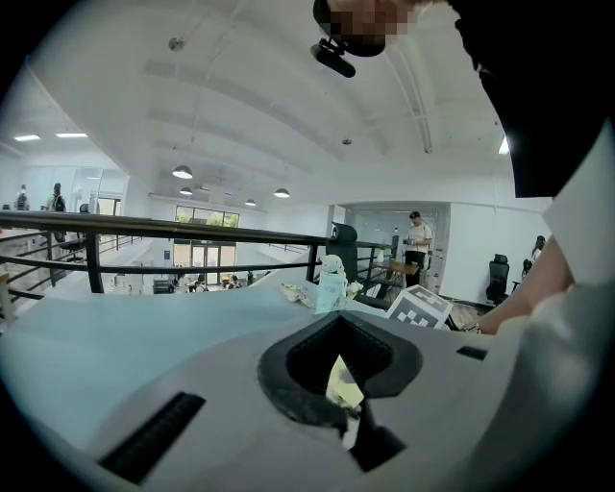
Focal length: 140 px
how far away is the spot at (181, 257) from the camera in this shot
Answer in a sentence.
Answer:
The spot at (181, 257) is at a depth of 5.310 metres.
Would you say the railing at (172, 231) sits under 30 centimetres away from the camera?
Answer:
no
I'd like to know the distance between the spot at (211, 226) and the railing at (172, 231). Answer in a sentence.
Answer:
The distance of the spot at (211, 226) from the railing at (172, 231) is about 0.199 metres.
